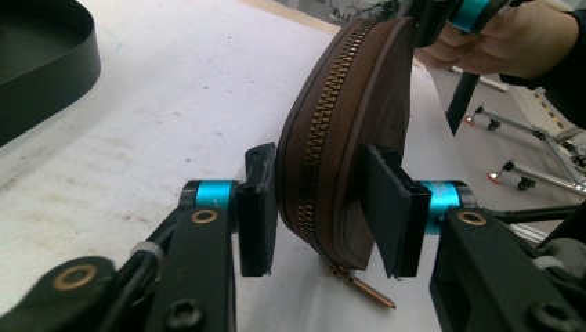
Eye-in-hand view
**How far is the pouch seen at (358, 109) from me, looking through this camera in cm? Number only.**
8.9

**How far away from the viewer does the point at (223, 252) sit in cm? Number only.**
6.1

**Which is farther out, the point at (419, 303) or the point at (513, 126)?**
point at (513, 126)

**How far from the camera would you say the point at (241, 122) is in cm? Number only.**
21.4

